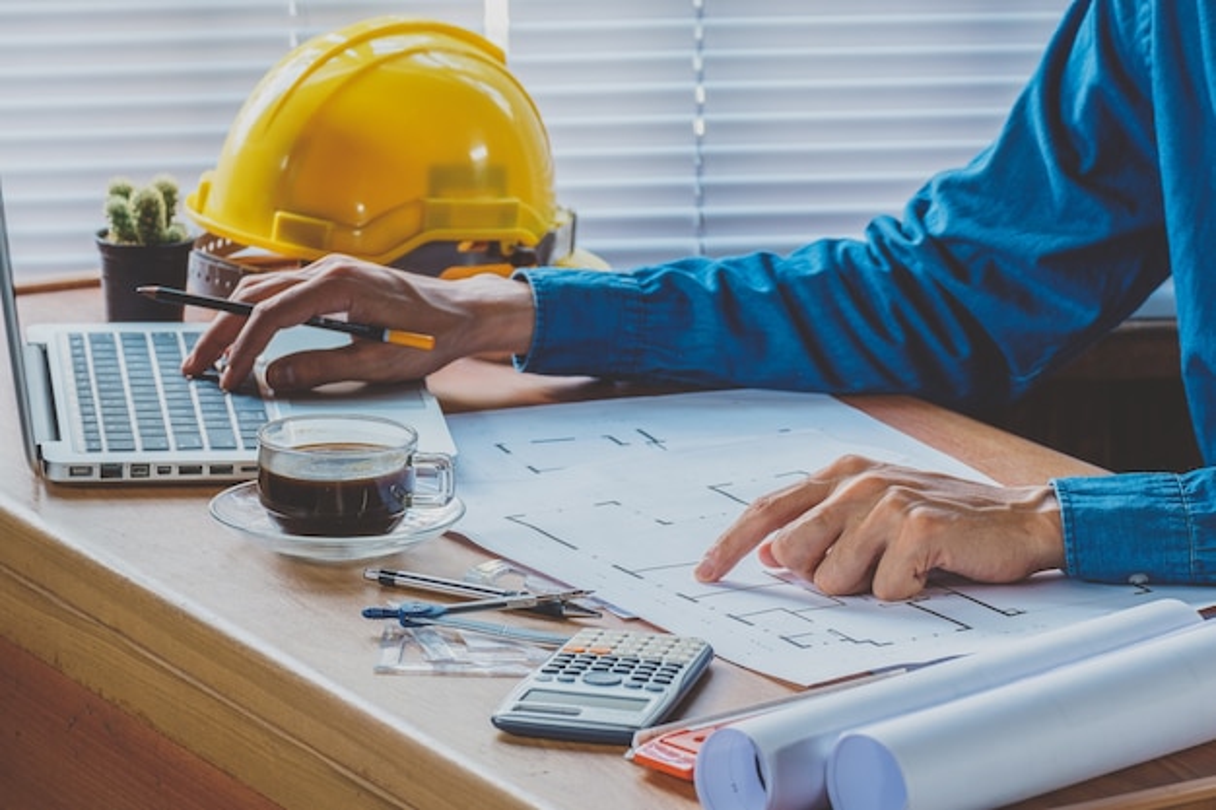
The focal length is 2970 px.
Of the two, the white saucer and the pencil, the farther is the pencil.
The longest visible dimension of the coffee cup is 0.11 metres.
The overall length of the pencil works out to 0.20 metres.
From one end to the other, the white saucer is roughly 0.14 metres.
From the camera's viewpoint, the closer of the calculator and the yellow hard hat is the calculator.
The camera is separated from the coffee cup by 1.64 metres.
